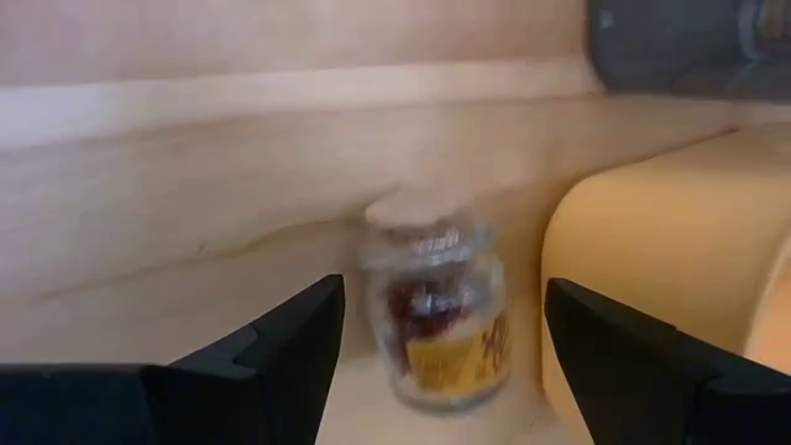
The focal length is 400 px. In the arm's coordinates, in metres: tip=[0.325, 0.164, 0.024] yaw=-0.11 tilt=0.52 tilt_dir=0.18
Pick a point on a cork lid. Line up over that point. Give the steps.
Cork lid: at (413, 208)
Spot straight below the gripper: (436, 296)
Gap right in the picture ≈ -0.002 m
Gap up in the picture ≈ 0.023 m
Picture right, in the arm's axes = (cos(yaw), sin(yaw)) = (cos(-0.11), sin(-0.11)) = (0.994, -0.110)
Picture up, in the arm's axes = (-sin(yaw), cos(yaw)) = (0.110, 0.994)
Move = gap right × picture right + gap up × picture up = -0.002 × (0.994, -0.110) + 0.023 × (0.110, 0.994) = (0.001, 0.023) m
New position = tip + move = (0.325, 0.164) + (0.001, 0.023) = (0.326, 0.187) m
Distance to move = √(0.001² + 0.023²) = 0.023 m
Lined up before moving (within 0.02 m)? 0.023 ≥ 0.02, so no
